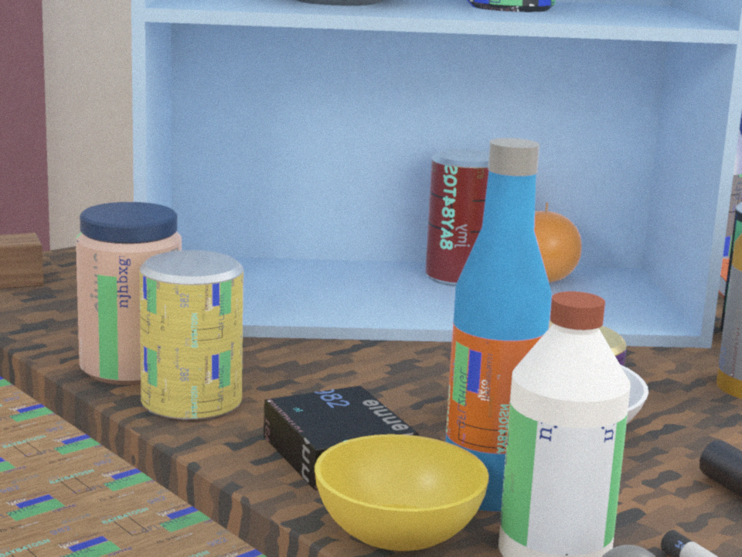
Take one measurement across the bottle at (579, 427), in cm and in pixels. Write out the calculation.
Actual size ≈ 6.5 cm
Edges: (509, 421), (624, 431)
Apparent size = √((624 − 509)² + (431 − 421)²) = 115 px
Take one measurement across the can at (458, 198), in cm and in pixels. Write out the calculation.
Actual size ≈ 12.9 cm
Edges: (453, 285), (461, 149)
Apparent size = √((461 − 453)² + (285 − 149)²) = 136 px
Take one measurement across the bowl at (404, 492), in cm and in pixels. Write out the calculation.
Actual size ≈ 9.6 cm
Edges: (319, 492), (485, 492)
Apparent size = 485 − 319 = 166 px
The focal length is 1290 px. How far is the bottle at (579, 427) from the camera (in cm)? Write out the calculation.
Distance from the camera = focal length × actual size / apparent size = 1290 × 6.5 / 115 = 72.9 cm
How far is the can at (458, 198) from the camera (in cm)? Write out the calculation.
Distance from the camera = focal length × actual size / apparent size = 1290 × 12.9 / 136 = 122.4 cm
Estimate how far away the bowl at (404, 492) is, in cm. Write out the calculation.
Distance from the camera = focal length × actual size / apparent size = 1290 × 9.6 / 166 = 74.6 cm
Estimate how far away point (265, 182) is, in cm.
127.5
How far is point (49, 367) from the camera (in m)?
1.02
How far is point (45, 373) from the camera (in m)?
1.01
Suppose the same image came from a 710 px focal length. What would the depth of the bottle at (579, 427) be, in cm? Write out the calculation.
Distance from the camera = focal length × actual size / apparent size = 710 × 6.5 / 115 = 40.1 cm
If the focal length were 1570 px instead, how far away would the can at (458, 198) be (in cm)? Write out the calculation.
Distance from the camera = focal length × actual size / apparent size = 1570 × 12.9 / 136 = 148.9 cm
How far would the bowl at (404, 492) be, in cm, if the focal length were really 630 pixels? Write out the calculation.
Distance from the camera = focal length × actual size / apparent size = 630 × 9.6 / 166 = 36.4 cm
